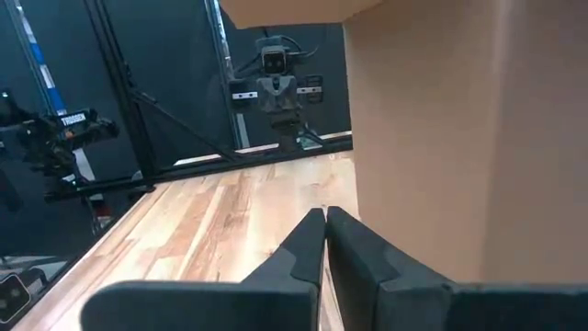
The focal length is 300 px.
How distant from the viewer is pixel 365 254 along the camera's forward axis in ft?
0.23

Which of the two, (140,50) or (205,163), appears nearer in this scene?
(205,163)

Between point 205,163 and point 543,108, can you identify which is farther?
point 205,163

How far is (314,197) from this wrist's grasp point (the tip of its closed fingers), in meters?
0.44

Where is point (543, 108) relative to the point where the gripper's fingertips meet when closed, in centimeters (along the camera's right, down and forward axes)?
(10.7, -4.7, 3.1)

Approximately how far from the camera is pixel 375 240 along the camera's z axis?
0.251ft

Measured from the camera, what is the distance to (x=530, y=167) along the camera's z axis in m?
0.15

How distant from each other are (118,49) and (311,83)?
465 millimetres

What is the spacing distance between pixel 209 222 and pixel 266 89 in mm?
263

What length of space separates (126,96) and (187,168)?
22.9 centimetres

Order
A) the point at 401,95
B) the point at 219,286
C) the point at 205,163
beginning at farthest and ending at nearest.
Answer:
the point at 205,163 > the point at 401,95 > the point at 219,286

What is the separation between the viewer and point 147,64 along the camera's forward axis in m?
1.29

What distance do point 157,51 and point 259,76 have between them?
0.88 metres

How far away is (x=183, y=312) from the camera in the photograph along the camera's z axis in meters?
0.04

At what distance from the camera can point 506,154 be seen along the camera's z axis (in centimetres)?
15.1

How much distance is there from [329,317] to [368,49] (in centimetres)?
26.5

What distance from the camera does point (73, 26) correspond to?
1436 millimetres

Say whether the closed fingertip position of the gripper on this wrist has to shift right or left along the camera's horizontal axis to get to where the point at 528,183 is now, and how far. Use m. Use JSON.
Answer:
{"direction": "right", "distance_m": 0.111}

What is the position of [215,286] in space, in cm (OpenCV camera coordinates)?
(-0.9, 1.4, 3.4)

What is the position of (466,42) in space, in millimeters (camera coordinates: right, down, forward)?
(90, -66, 155)

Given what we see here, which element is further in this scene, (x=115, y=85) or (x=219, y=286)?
(x=115, y=85)

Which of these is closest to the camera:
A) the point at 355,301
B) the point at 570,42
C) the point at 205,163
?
the point at 355,301

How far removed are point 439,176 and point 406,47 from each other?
96 mm

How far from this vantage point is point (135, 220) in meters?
0.58

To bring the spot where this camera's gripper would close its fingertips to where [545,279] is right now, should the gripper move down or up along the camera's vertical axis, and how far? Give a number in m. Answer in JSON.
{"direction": "down", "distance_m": 0.046}

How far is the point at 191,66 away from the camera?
1278 millimetres

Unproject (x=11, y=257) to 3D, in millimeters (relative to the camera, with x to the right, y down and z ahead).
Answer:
(-1959, 622, 2029)
